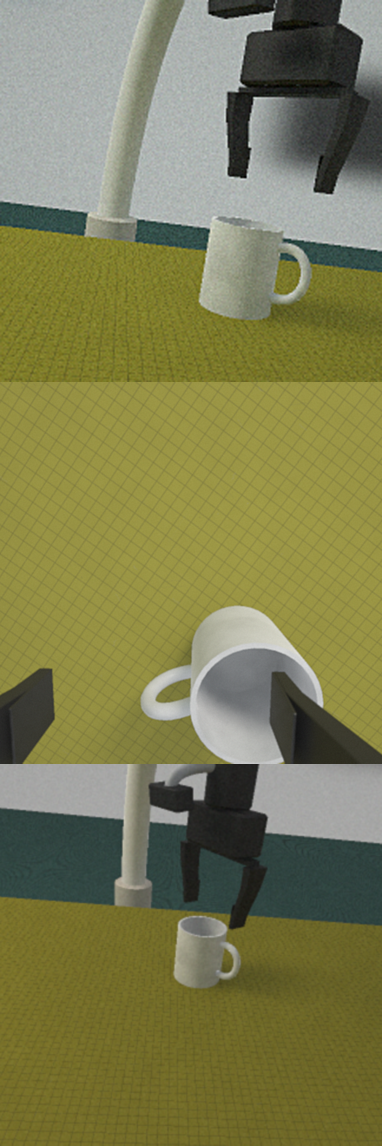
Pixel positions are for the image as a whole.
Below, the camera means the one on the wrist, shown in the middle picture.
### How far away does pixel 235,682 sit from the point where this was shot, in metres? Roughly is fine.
Roughly 0.28 metres.

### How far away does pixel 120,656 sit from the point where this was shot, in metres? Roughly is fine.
Roughly 0.28 metres.

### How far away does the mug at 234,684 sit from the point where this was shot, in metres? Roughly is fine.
Roughly 0.28 metres.

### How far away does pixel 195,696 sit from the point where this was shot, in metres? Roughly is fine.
Roughly 0.19 metres.

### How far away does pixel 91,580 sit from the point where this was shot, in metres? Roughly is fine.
Roughly 0.27 metres.

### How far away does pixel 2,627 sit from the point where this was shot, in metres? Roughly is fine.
Roughly 0.28 metres.

